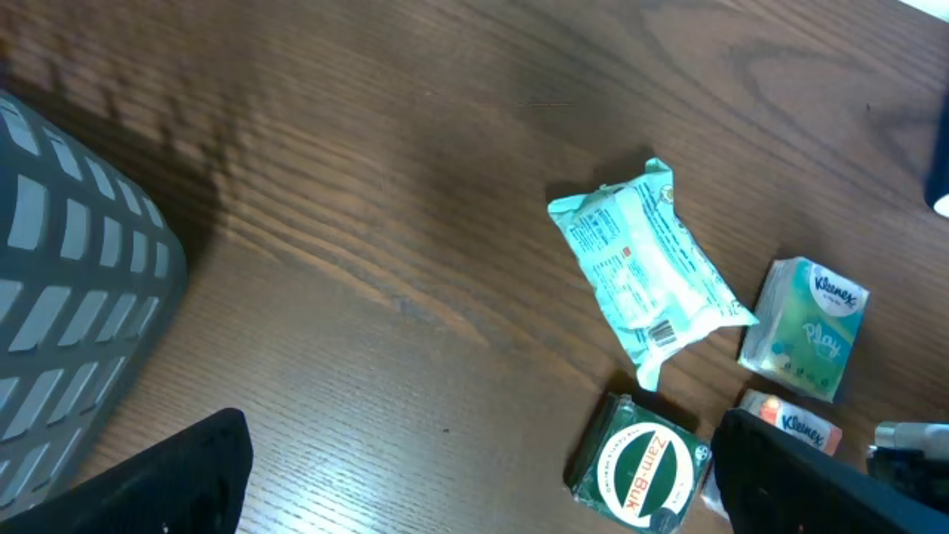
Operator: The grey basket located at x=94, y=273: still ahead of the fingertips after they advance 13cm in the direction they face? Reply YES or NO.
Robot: NO
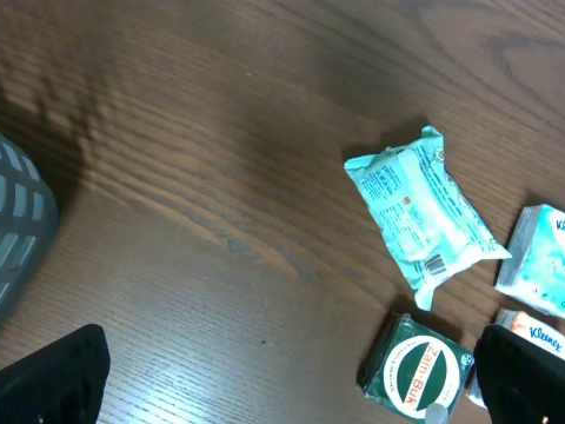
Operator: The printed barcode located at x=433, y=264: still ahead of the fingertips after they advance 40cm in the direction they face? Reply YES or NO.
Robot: NO
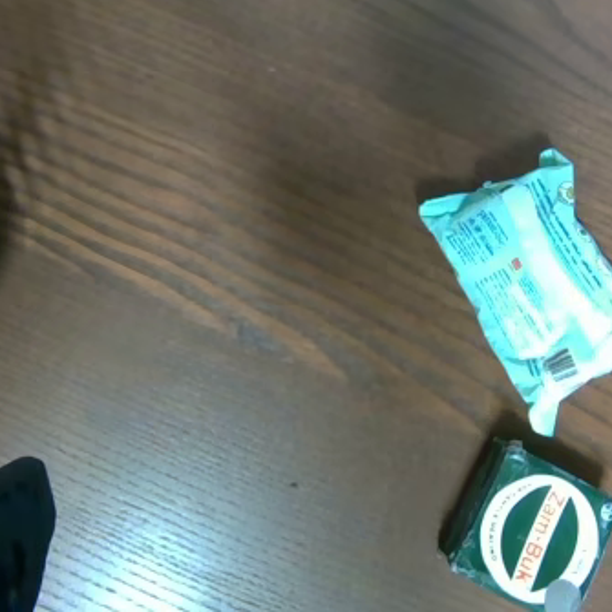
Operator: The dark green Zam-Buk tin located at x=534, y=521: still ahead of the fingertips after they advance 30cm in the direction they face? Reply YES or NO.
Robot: NO
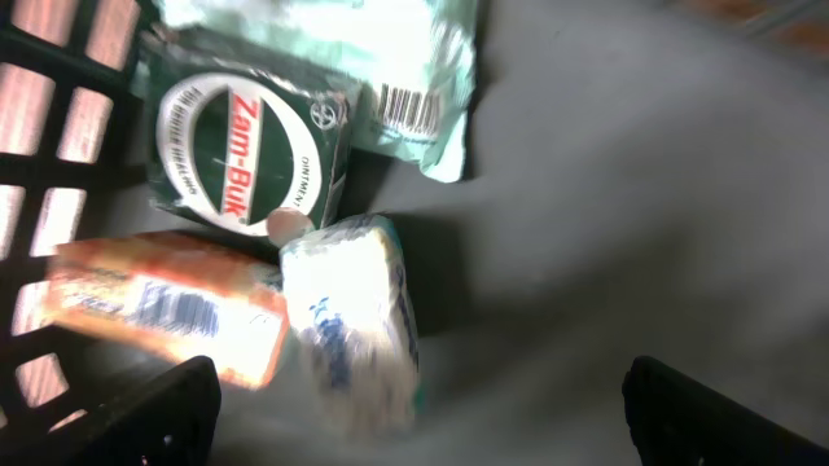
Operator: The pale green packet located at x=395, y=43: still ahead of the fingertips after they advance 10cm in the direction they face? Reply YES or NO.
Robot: NO
